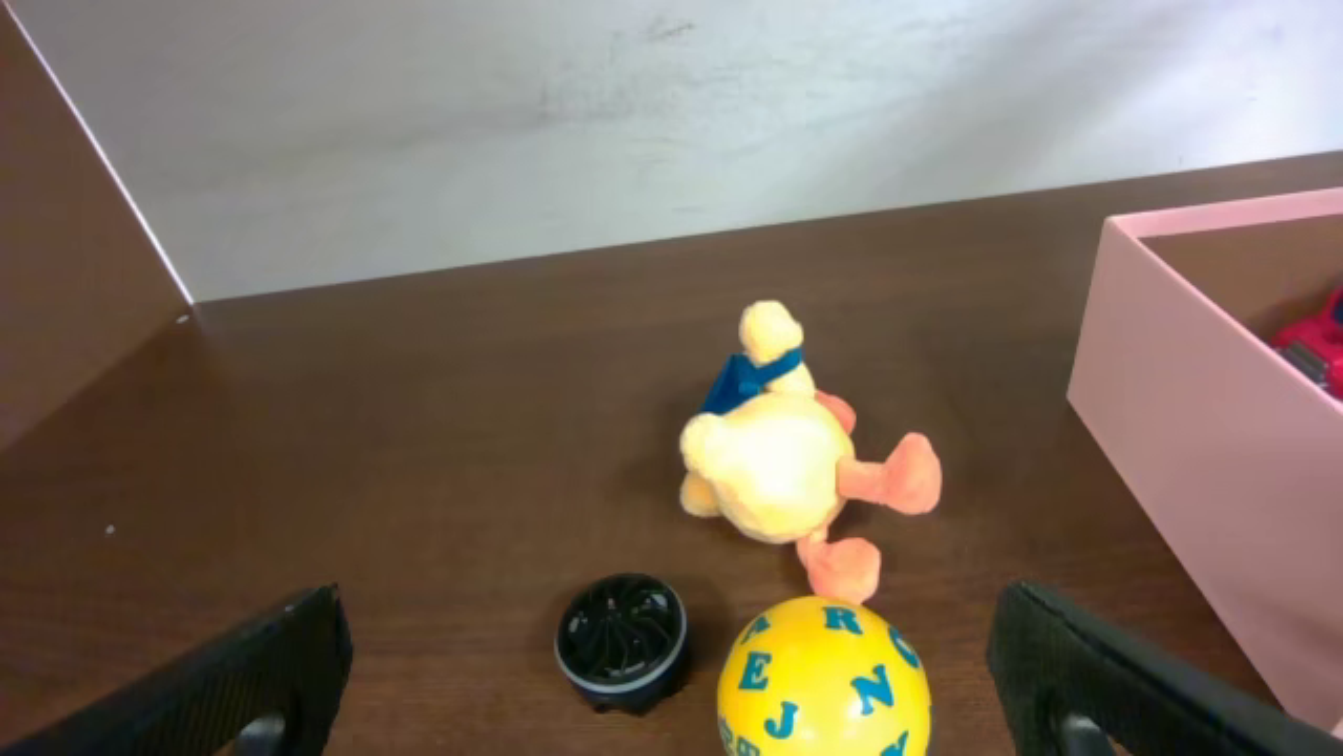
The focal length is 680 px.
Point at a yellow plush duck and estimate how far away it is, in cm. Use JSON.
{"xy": [777, 473], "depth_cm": 28.5}
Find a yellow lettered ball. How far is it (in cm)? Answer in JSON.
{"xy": [823, 683], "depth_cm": 20.6}
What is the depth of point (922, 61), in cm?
53.1
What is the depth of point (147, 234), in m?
0.65
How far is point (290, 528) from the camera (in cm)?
37.8
